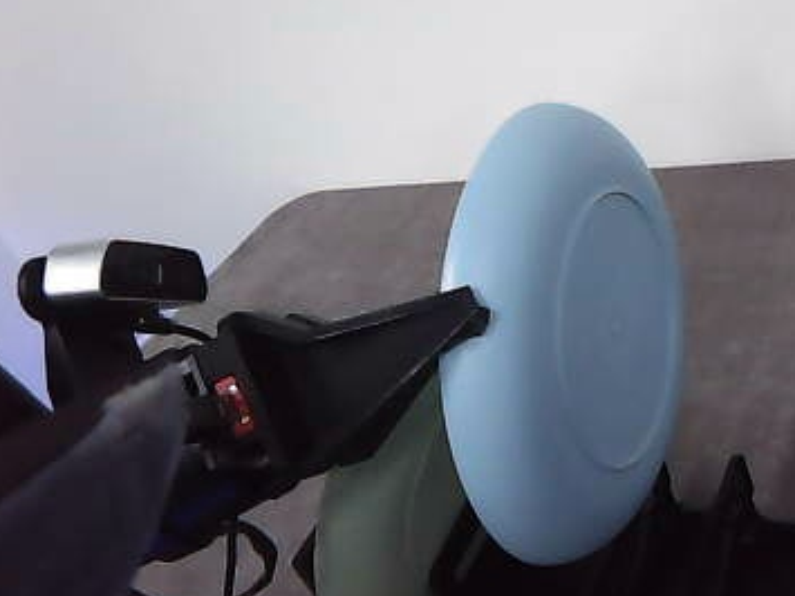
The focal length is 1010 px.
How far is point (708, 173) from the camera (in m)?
0.92
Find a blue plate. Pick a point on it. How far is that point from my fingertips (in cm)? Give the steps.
Where the fingertips would meet: pixel (538, 384), depth: about 13.4 cm
Blue plate: pixel (558, 404), depth: about 37.9 cm
Ahead = object depth - fingertip depth = 37.9 - 13.4 = 24.5 cm
Right of the fingertips: about 0.7 cm
Down from the fingertips: about 5.5 cm
Distance = sqrt(ahead^2 + right^2 + down^2) = sqrt(24.5^2 + 0.7^2 + 5.5^2) = 25.1 cm
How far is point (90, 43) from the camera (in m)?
1.19
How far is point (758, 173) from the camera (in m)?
0.90
